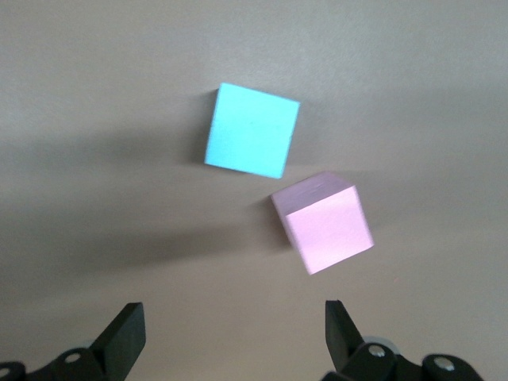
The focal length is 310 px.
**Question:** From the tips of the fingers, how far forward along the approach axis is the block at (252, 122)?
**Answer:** 71 mm

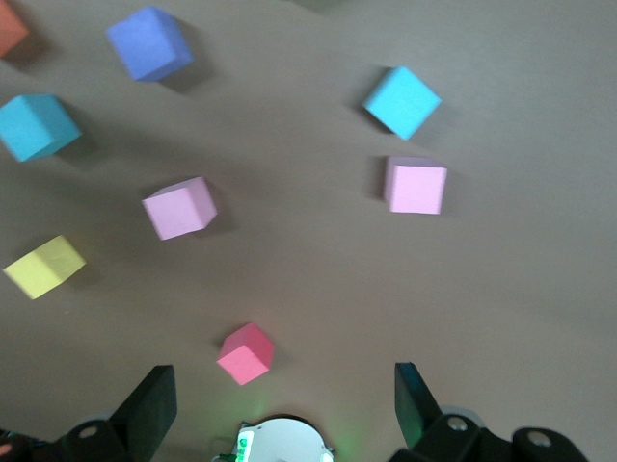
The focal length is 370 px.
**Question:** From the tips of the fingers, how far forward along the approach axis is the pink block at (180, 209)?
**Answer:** 333 mm

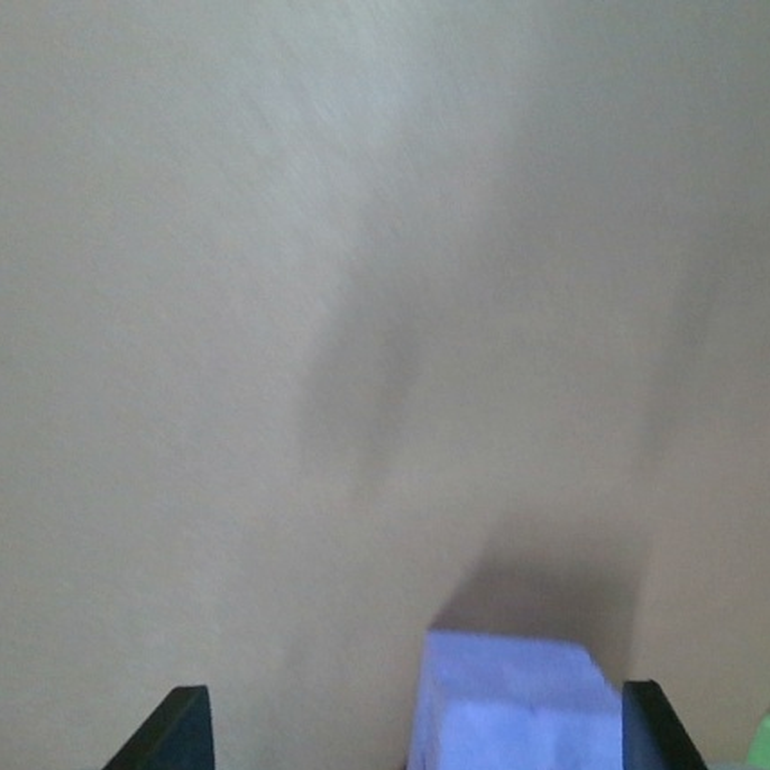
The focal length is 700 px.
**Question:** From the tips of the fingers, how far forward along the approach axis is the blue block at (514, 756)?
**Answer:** 27 mm

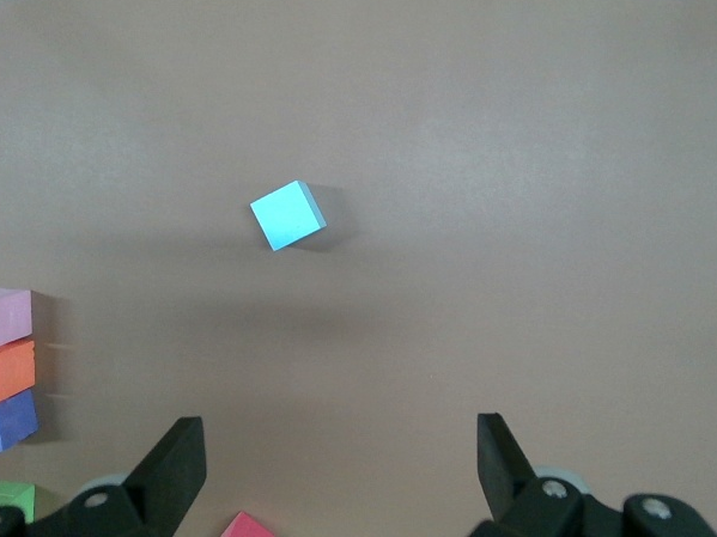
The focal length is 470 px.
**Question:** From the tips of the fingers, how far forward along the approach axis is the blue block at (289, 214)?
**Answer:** 355 mm

